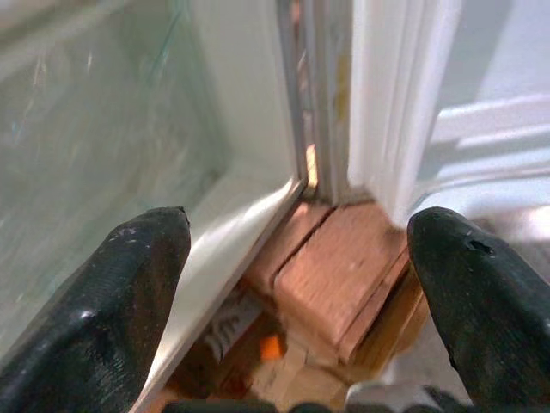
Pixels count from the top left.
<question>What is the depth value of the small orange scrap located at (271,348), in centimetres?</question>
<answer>54.3 centimetres</answer>
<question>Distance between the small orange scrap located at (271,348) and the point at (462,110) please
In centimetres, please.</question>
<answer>44.3 centimetres</answer>
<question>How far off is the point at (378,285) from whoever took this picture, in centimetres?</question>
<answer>43.0 centimetres</answer>
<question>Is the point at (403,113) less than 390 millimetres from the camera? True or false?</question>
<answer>True</answer>
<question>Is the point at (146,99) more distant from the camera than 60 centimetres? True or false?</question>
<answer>False</answer>
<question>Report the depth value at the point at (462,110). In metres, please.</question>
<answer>0.232 metres</answer>
